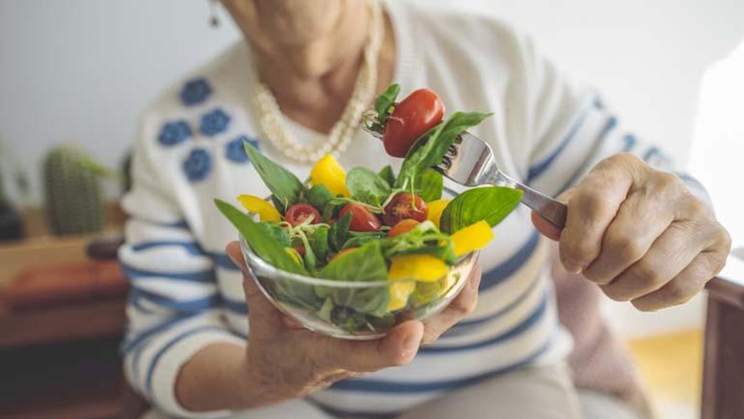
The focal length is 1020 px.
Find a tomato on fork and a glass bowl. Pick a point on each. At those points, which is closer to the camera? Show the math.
Tomato on fork: pixel (411, 121), depth ≈ 56.5 cm
Glass bowl: pixel (353, 296), depth ≈ 49.4 cm
Compare the depths: 49.4 < 56.5
Answer: glass bowl
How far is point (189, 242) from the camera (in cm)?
82.4
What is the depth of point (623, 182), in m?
0.578
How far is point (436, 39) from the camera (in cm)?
81.4
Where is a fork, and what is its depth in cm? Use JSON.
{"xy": [486, 172], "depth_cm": 57.0}
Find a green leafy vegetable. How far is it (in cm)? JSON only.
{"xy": [436, 144], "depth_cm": 56.0}
